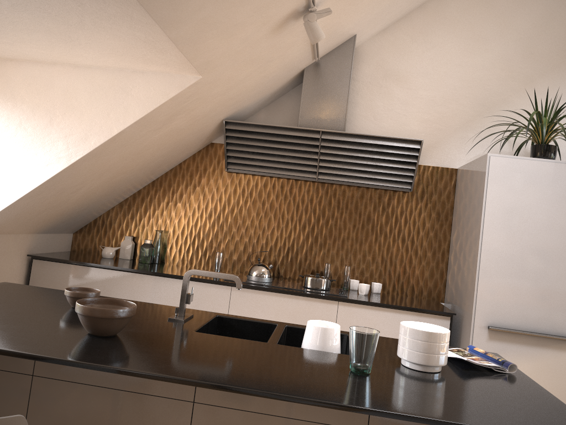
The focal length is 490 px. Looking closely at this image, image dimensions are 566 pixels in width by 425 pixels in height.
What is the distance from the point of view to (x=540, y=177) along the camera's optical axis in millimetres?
3143

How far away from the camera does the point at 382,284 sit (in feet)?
13.0

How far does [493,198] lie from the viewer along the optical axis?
316cm

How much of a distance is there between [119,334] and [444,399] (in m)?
1.11

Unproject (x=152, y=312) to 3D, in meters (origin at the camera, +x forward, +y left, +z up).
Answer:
(2.20, 0.59, -0.54)

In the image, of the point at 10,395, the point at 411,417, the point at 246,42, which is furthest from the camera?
the point at 246,42

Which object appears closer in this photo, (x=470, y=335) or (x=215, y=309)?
(x=470, y=335)

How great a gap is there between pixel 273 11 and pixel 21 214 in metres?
2.09

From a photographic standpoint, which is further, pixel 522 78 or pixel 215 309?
pixel 522 78

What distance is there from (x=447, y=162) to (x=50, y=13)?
303cm

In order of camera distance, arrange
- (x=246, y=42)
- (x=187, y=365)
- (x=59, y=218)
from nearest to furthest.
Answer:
(x=187, y=365) < (x=246, y=42) < (x=59, y=218)

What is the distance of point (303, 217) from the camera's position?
406 centimetres

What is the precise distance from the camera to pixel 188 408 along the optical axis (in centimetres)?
170

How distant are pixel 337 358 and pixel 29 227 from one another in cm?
268

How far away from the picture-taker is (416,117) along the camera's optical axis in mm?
4032

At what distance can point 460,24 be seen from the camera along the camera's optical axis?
4056 mm

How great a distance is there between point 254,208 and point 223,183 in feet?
1.13

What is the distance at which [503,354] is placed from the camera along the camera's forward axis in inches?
121

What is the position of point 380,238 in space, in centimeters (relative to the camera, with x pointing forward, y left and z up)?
(398, -79, -38)

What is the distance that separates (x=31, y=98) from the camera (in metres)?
3.03

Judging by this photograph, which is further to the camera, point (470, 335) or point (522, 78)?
point (522, 78)

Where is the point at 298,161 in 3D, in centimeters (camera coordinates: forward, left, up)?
(394, -13, 24)

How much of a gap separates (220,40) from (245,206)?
1.75 metres
